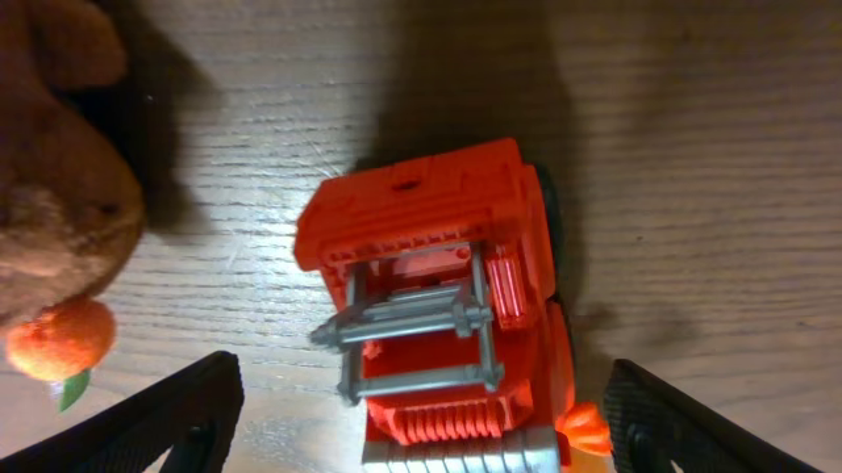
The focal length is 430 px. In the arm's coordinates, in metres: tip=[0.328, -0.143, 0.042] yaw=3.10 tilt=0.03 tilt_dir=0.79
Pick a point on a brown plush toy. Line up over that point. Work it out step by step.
Brown plush toy: at (71, 204)
Going straight down, the gripper lands at: (416, 391)
Gap right in the image ≈ -0.084 m
Gap up in the image ≈ 0.035 m
Image right, in the arm's axes = (cos(yaw), sin(yaw)) = (cos(3.10), sin(3.10)) = (-0.999, 0.042)
Image up, in the arm's axes = (-sin(yaw), cos(yaw)) = (-0.042, -0.999)
Move = gap right · image right + gap up · image up = -0.084 · (-0.999, 0.042) + 0.035 · (-0.042, -0.999) = (0.082, -0.038) m
Target = tip + move = (0.328, -0.143) + (0.082, -0.038) = (0.410, -0.181) m
Length of the move = √(0.082² + (-0.038)²) = 0.090 m
Lined up before moving (within 0.02 m)? 0.090 ≥ 0.02, so no
